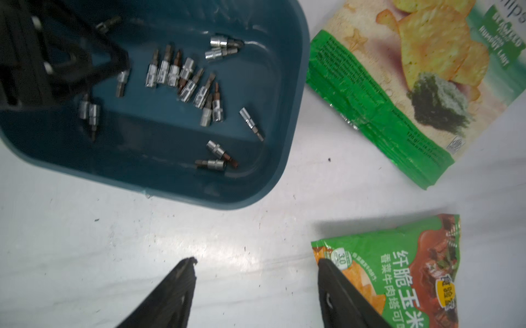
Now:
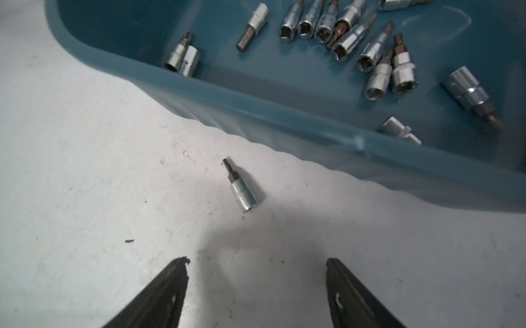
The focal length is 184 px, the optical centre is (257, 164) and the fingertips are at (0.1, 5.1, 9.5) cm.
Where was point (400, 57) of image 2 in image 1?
[216, 102]
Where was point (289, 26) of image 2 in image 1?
[150, 79]
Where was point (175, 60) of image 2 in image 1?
[85, 115]
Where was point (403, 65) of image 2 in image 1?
[217, 109]
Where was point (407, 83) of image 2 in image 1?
[218, 120]
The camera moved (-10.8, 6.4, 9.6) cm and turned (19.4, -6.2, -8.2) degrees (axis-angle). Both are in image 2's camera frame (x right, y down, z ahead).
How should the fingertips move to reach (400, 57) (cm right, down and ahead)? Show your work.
Match in image 1: (216, 102)
Lens distortion: small
Corrected for the turn = (216, 102) rotated by (-19.4, 6.2, 8.2) degrees = (243, 163)
Disparity in x = 243 − 400 = -157 px
Pixels from centre = 243 − 257 = -14 px
Depth = (focal length × move right − pixels from centre × move ahead) ÷ disparity = (184 × (-10.8) − (-14) × 9.6) ÷ (-157) = (-1987.2 − (-134.4)) ÷ (-157) = -1852.8 ÷ (-157) = 11.8 cm
Right of the camera ≈ 9.2 cm
Down from the camera ≈ -6.4 cm
From the fingertips = (right, down, depth) − fingertips = (9.2, -6.4, 11.8) − (0.1, 5.1, 9.5) = (9.1, -11.5, 2.3) cm
Is that point where the fingertips would close? no
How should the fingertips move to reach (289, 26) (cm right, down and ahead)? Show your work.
Match in image 1: (150, 79)
Lens distortion: small
Corrected for the turn = (150, 79) rotated by (-19.4, 6.2, 8.2) degrees = (191, 138)
Disparity in y = 138 − 26 = 112 px
Pixels from centre = 138 − 164 = -26 px
Depth = (focal length × move down − pixels from centre × move ahead) ÷ disparity = (184 × 6.4 − (-26) × 9.6) ÷ 112 = (1177.6 − (-249.6)) ÷ 112 = 1427.2 ÷ 112 = 12.7 cm
Right of the camera ≈ 2.2 cm
Down from the camera ≈ -8.8 cm
From the fingertips = (right, down, depth) − fingertips = (2.2, -8.8, 12.7) − (0.1, 5.1, 9.5) = (2.1, -13.9, 3.2) cm
Is that point where the fingertips would close? no
